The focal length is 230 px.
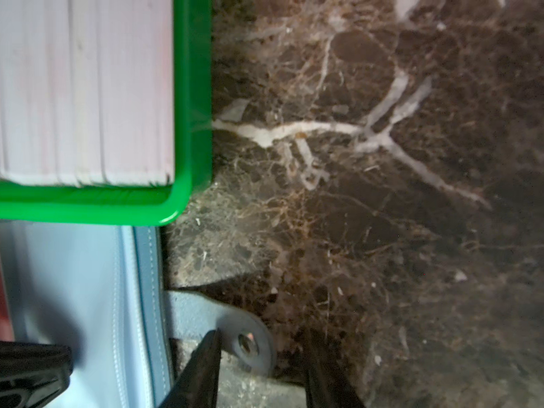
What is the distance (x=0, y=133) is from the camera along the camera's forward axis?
0.060 metres

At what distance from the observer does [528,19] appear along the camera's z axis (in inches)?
3.49

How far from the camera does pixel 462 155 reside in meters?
0.092

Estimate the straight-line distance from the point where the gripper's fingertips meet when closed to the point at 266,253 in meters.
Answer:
0.033

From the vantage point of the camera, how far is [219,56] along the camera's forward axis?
10.1cm

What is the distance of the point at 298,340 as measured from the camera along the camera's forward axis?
0.101m

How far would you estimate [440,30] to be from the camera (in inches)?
3.60

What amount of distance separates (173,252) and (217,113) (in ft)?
0.208

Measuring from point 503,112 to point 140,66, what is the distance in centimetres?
12.3

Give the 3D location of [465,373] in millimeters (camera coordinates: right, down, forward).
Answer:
(77, 63, 95)

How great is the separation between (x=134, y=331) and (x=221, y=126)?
3.82 inches

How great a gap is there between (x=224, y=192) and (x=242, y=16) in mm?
70

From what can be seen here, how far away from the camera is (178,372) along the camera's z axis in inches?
4.26

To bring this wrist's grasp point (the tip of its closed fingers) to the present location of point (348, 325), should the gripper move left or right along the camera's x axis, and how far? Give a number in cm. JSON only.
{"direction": "right", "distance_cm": 3.7}

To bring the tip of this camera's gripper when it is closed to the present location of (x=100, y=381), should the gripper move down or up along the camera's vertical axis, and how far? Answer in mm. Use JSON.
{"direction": "down", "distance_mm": 29}

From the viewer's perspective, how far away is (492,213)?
0.092 metres

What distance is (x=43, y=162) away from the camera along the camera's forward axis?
0.060 meters

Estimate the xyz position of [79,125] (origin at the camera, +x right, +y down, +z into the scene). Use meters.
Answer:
(-0.052, -0.019, 0.059)

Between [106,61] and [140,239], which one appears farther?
[140,239]

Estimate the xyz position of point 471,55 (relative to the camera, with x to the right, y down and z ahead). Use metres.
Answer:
(0.073, -0.051, 0.091)

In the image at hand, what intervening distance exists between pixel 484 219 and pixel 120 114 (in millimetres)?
128

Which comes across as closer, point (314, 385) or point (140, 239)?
point (314, 385)

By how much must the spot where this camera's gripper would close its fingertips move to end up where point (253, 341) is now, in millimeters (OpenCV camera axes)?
(-3, 4, 7)

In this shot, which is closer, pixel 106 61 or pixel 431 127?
pixel 106 61

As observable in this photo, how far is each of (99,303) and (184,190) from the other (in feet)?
0.289
